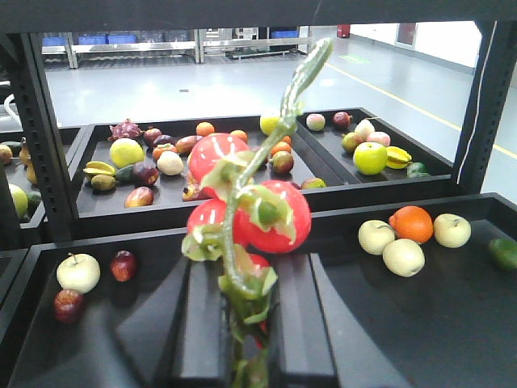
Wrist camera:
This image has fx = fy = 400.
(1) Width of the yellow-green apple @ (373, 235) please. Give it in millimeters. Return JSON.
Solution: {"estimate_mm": 73}
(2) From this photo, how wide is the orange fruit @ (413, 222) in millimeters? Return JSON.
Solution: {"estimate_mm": 92}
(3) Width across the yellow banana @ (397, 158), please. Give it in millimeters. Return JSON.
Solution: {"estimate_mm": 72}
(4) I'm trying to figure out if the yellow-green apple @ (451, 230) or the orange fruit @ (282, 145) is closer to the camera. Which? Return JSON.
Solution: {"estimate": "yellow-green apple"}
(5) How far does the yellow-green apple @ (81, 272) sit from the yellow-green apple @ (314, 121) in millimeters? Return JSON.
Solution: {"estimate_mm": 1175}
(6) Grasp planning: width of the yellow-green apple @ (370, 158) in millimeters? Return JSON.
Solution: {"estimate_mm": 108}
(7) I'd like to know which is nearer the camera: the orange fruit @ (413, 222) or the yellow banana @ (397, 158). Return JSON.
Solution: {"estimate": "orange fruit"}
